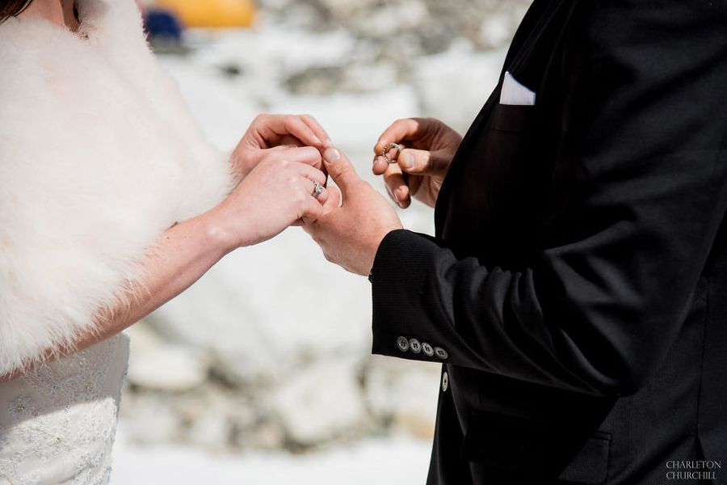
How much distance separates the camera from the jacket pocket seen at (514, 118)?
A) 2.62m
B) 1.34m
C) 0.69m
B)

